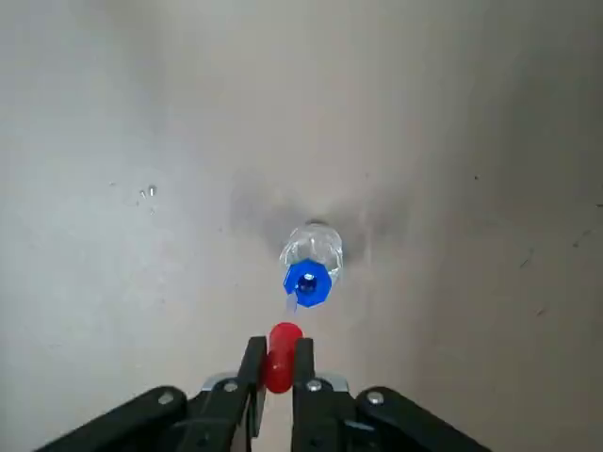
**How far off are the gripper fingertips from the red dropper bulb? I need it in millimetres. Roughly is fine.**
Around 13 millimetres, I'd say.

